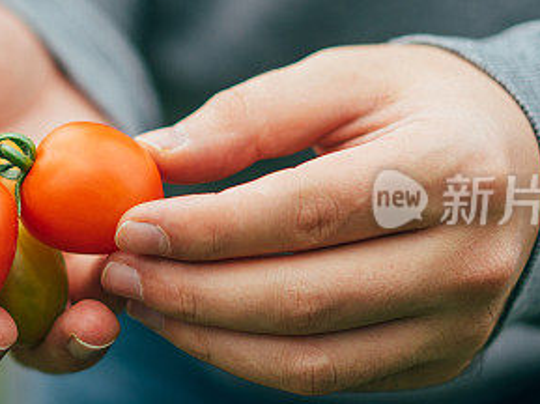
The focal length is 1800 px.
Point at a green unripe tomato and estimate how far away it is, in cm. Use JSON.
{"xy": [34, 288], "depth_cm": 61.6}
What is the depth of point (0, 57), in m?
0.725
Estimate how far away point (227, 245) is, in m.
0.582
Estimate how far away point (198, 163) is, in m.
0.605
